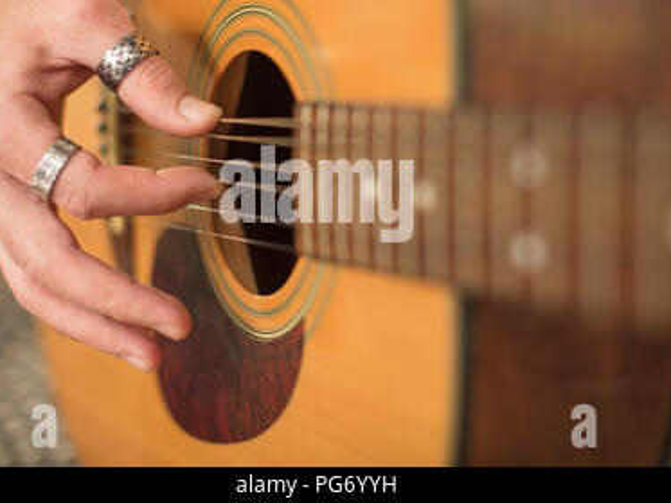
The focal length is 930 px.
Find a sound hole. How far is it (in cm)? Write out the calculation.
Pixel: (254, 103)
Endpoints: (250, 52), (259, 293)
Size in the image = sqrt((259 - 250)^2 + (293 - 52)^2) = 241 px
Physical size: about 9.4 cm
Distance = focal length * physical size / size in the image = 930 * 9.4 / 241 = 36.3 cm
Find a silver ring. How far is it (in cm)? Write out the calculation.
Pixel: (53, 166)
Endpoints: (36, 193), (69, 141)
Size in the image = sqrt((69 - 36)^2 + (193 - 141)^2) = 62 px
Physical size: about 2.2 cm
Distance = focal length * physical size / size in the image = 930 * 2.2 / 62 = 33.0 cm
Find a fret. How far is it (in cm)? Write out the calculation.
Pixel: (653, 221)
Endpoints: (653, 329), (655, 110)
Size in the image = sqrt((655 - 653)^2 + (329 - 110)^2) = 219 px
Physical size: about 5.7 cm
Distance = focal length * physical size / size in the image = 930 * 5.7 / 219 = 24.2 cm
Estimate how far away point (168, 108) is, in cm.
31.8
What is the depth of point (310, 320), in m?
0.332
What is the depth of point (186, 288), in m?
0.391
